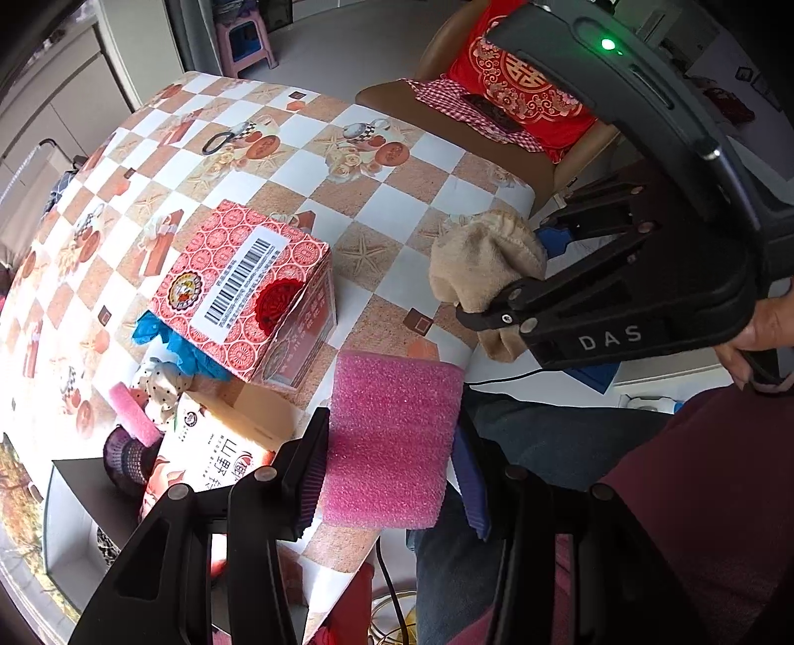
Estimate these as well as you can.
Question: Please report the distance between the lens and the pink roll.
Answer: 0.185 metres

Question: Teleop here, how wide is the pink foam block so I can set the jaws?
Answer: 0.044 metres

